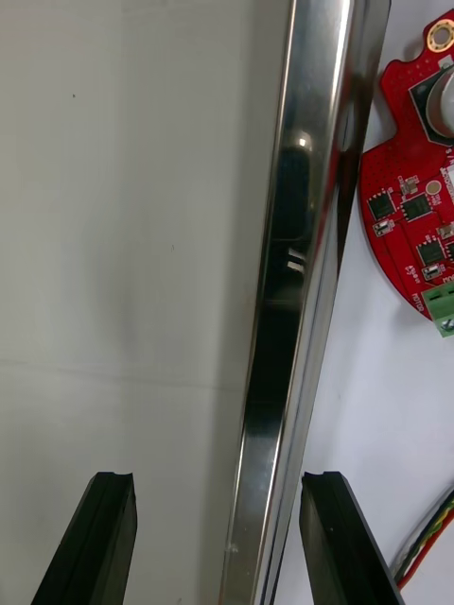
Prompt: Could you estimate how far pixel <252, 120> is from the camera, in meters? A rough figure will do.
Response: 0.10m

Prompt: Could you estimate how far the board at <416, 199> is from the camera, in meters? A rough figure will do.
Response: 0.10m

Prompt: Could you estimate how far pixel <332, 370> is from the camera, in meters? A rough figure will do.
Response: 0.12m

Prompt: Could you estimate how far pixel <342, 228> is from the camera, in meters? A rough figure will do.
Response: 0.10m

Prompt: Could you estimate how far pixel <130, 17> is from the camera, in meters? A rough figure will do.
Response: 0.10m

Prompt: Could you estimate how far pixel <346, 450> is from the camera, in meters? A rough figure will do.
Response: 0.13m

